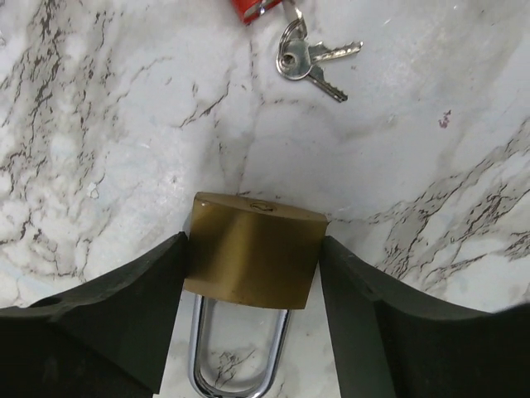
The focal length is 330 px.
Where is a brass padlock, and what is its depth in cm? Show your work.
Pixel: (254, 248)
Edge pixels: (189, 240), (316, 264)
Apparent size = √((316 - 189)² + (264 - 240)²) = 129 px
Real size ≈ 5.6 cm
Distance from the camera = focal length × real size / apparent size = 330 × 5.6 / 129 = 14.3 cm
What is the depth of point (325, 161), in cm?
14.0
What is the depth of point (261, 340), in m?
0.170
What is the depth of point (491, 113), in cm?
13.3
